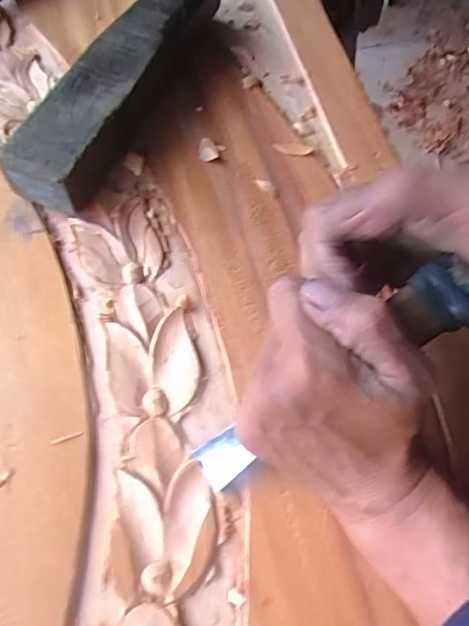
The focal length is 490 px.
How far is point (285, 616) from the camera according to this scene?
0.851 feet

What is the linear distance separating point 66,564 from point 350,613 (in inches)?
6.08

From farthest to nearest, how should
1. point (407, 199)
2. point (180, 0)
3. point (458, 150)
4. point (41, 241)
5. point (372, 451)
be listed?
point (458, 150) > point (180, 0) > point (41, 241) > point (372, 451) > point (407, 199)

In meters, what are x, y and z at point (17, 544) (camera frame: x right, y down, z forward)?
(-0.120, 0.127, 0.271)

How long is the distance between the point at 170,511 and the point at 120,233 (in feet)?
0.641

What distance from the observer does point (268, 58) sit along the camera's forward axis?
1.485ft

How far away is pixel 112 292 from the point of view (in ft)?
1.123

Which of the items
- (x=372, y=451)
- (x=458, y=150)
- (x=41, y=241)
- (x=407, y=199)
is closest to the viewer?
(x=407, y=199)

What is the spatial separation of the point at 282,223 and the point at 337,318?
0.167 metres

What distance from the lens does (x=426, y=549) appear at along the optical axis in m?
0.229

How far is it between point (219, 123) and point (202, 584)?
1.105ft

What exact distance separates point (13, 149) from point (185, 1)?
0.202m

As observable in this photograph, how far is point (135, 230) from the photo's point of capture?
363 mm

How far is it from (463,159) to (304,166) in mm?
1397

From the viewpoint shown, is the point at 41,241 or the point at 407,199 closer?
the point at 407,199

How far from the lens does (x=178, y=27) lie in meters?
0.414

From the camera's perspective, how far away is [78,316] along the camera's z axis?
1.097 ft

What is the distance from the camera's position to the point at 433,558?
0.228m

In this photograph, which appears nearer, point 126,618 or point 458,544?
point 458,544

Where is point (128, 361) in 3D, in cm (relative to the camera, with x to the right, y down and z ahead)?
(-7.0, 3.2, 32.1)

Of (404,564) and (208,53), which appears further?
(208,53)

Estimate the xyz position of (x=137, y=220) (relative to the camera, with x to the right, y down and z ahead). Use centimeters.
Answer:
(-7.3, -6.9, 36.7)

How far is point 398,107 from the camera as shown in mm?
1690
